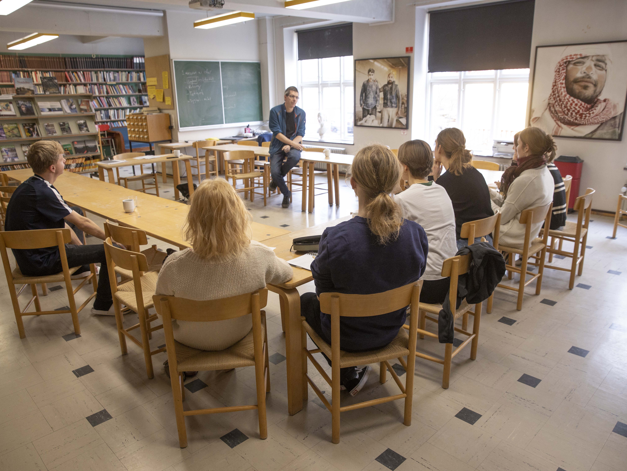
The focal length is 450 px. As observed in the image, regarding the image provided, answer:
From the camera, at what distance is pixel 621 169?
545 centimetres

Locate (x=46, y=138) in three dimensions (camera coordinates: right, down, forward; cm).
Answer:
(-459, -166, 775)

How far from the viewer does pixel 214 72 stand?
8.52m

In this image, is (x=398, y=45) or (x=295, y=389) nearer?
(x=295, y=389)

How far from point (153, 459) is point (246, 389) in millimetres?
602

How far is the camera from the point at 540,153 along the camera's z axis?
10.5ft

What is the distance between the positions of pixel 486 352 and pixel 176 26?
7574 mm

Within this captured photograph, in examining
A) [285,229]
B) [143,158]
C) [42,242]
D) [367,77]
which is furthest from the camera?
[367,77]

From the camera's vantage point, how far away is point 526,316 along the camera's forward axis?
125 inches

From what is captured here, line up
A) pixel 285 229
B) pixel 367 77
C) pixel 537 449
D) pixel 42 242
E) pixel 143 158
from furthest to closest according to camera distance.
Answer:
pixel 367 77, pixel 143 158, pixel 285 229, pixel 42 242, pixel 537 449

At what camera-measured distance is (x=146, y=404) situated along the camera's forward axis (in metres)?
2.31

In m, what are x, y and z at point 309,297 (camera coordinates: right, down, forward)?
(-0.02, 0.30, 2.22)

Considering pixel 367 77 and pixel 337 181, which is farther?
pixel 367 77

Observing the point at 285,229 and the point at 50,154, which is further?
the point at 285,229

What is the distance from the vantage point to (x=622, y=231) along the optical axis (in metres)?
5.06

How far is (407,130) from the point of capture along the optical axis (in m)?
7.40

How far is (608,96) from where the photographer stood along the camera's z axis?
5.29 metres

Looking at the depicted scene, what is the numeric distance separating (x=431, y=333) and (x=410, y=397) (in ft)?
2.13

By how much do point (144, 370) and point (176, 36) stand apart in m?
6.98

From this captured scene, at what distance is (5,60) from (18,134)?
2656 millimetres

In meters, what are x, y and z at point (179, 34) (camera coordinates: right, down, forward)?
(-2.37, -3.54, 7.96)

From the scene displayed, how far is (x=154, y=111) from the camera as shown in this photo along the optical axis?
28.0 ft

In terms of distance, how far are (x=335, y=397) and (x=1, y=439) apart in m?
1.57
